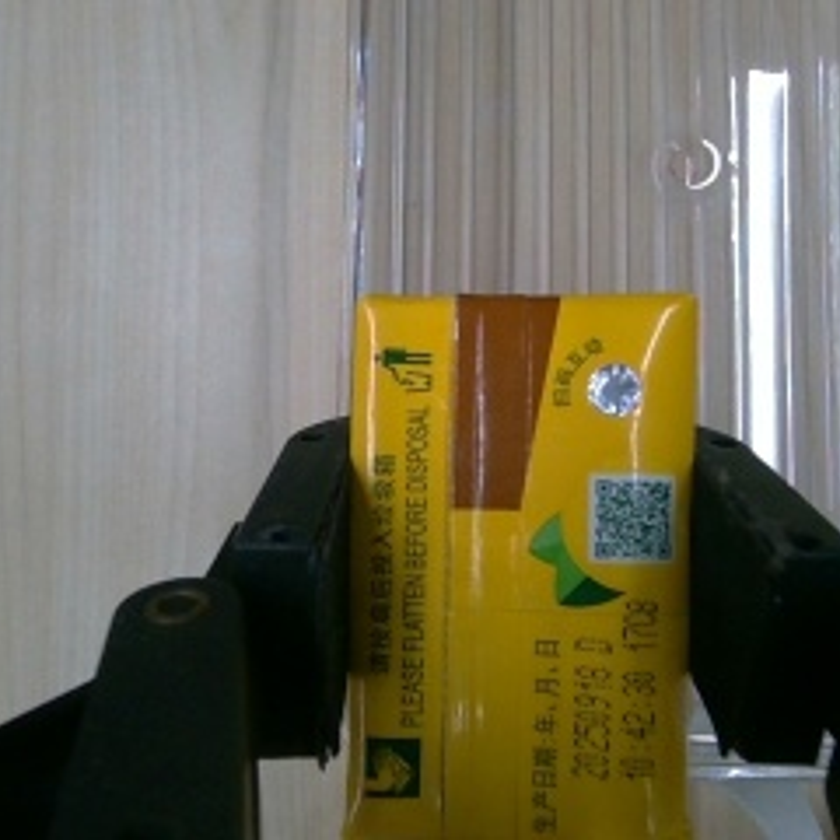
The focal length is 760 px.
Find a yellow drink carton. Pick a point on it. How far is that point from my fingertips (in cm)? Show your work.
Where the fingertips would meet: at (493, 464), depth ≈ 11.2 cm
Yellow drink carton: at (523, 404), depth ≈ 7.4 cm
Ahead = object depth - fingertip depth = 7.4 - 11.2 = -3.8 cm
Right of the fingertips ≈ 0.0 cm
Down from the fingertips ≈ -0.8 cm
Distance = √(ahead² + right² + down²) = √((-3.8)² + 0.0² + (-0.8)²) = 3.9 cm
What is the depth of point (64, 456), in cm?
20.2
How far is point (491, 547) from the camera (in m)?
0.073
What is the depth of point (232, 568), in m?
0.067
